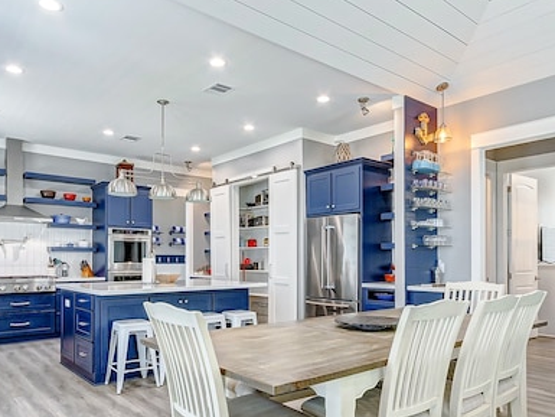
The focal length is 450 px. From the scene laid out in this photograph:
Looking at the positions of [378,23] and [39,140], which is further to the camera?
[39,140]

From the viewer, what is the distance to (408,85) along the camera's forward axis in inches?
187

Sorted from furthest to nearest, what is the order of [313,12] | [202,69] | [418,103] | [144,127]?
[144,127] > [418,103] > [202,69] > [313,12]

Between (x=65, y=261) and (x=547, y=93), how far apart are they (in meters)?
6.77

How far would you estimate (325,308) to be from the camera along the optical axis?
5525 millimetres

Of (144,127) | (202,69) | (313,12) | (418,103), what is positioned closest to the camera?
(313,12)

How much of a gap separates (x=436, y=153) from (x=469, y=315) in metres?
2.35

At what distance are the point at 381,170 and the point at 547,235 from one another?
3.53m

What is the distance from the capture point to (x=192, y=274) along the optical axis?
7.58 metres

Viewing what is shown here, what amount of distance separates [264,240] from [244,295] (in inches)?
92.7

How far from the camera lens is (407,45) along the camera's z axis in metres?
4.06

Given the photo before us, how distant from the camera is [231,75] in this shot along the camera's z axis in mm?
4389

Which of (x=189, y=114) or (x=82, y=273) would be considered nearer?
(x=189, y=114)

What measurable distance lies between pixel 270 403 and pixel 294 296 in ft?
12.6

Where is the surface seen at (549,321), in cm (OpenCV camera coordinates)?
(400, 167, 664)

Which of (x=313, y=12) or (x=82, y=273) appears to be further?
(x=82, y=273)

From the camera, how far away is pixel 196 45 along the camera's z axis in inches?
148

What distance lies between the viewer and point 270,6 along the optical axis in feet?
10.7

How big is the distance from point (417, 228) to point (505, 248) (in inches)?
88.5

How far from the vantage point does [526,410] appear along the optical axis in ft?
10.2

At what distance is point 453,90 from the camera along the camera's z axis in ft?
16.3

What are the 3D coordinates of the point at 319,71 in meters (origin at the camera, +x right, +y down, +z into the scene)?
(0.38, -1.28, 4.33)

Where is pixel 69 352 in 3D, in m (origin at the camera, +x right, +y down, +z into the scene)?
(-2.15, 1.49, 4.41)
